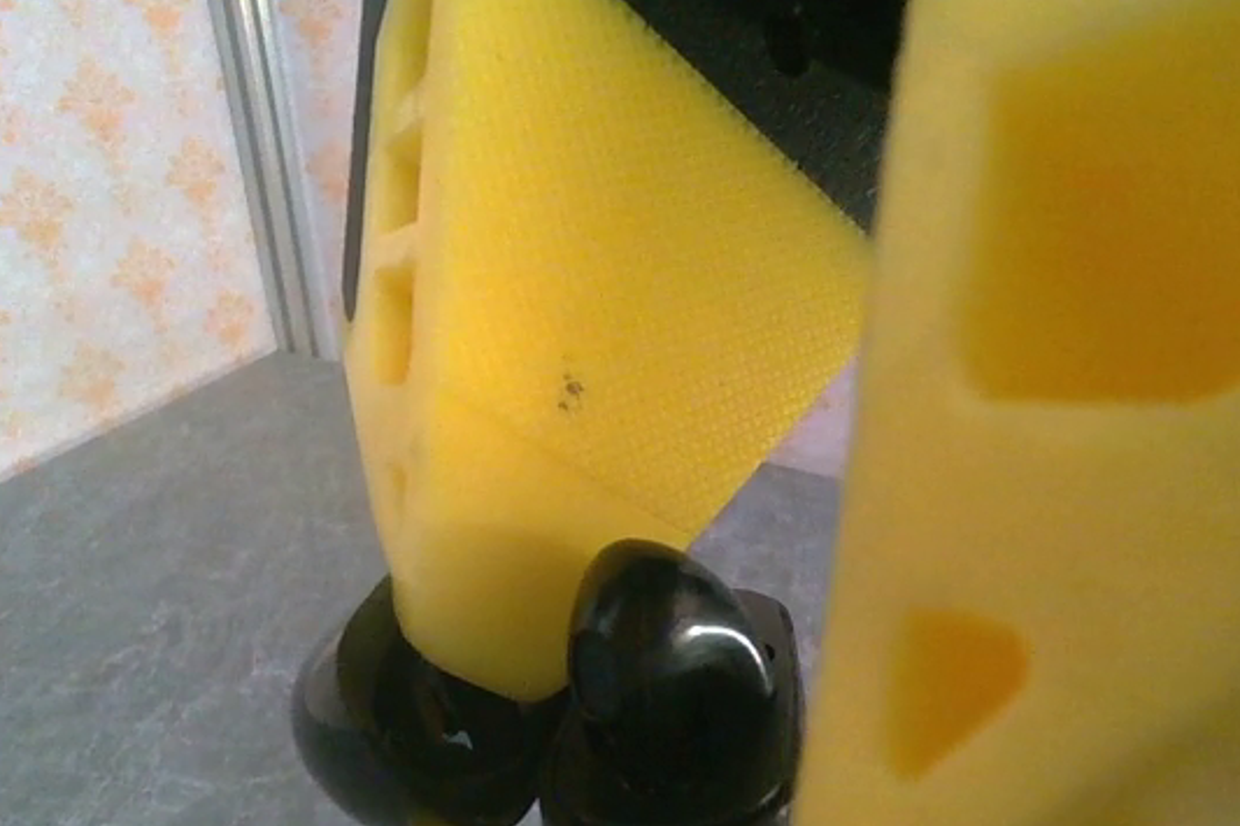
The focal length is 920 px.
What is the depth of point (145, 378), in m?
0.746
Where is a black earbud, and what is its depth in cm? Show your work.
Pixel: (429, 757)
Edges: (361, 822), (455, 678)
Size in pixels = √((455 − 361)² + (822 − 678)²) = 172 px
Actual size ≈ 1.5 cm
Depth = focal length × actual size / size in pixels = 920 × 1.5 / 172 = 8.0 cm
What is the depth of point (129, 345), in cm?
72.4
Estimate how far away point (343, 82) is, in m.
0.745
